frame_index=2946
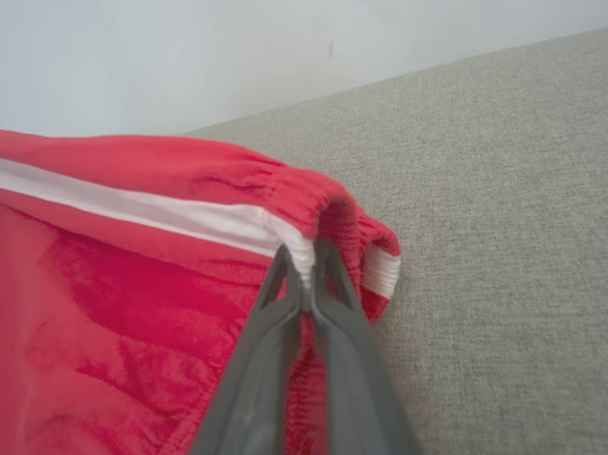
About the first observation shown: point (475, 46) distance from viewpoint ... 43.9 cm
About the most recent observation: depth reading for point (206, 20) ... 49.3 cm
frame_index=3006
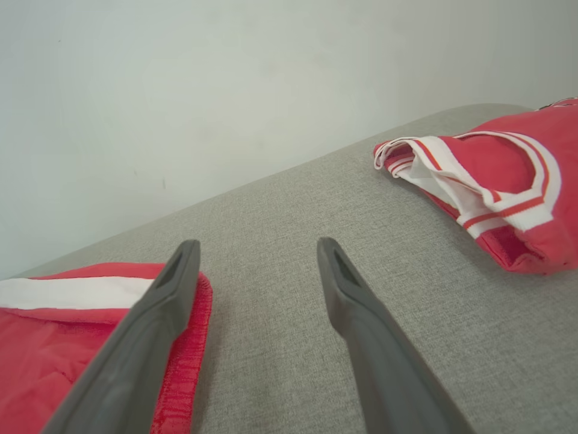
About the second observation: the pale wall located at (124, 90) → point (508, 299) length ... 53.5 cm
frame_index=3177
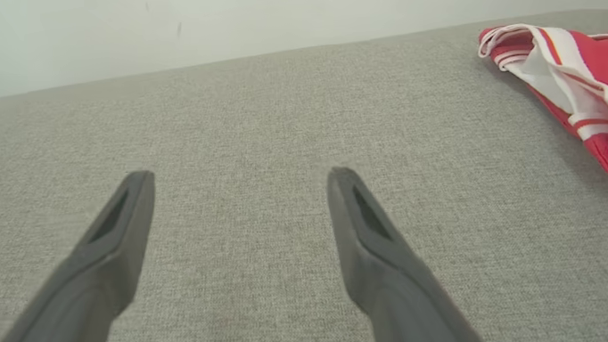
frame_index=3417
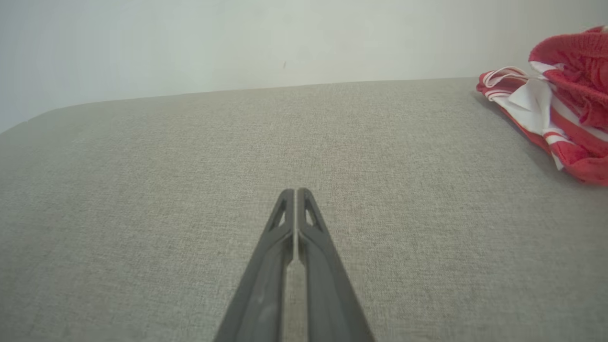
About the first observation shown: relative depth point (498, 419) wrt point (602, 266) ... -2.1 cm
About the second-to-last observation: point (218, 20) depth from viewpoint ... 57.7 cm
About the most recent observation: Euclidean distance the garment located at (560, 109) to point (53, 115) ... 66.4 cm
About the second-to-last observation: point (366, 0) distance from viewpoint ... 57.7 cm
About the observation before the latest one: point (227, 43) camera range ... 59.3 cm
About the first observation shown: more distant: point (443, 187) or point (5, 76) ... point (5, 76)
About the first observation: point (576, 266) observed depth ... 12.4 cm
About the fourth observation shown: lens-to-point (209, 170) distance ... 21.8 cm
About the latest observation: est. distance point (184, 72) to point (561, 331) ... 71.8 cm
